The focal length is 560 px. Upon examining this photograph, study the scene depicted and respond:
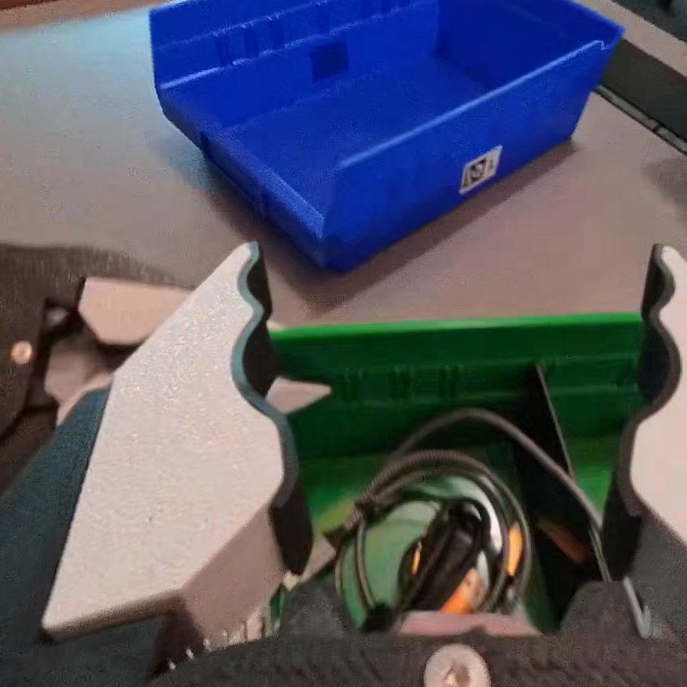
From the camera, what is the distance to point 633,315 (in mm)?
237

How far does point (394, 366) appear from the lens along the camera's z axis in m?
0.257

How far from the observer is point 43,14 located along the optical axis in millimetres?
597

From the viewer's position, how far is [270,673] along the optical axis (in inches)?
2.19

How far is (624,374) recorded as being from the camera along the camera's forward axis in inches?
10.31

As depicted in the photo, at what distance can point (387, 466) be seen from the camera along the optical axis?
0.292m
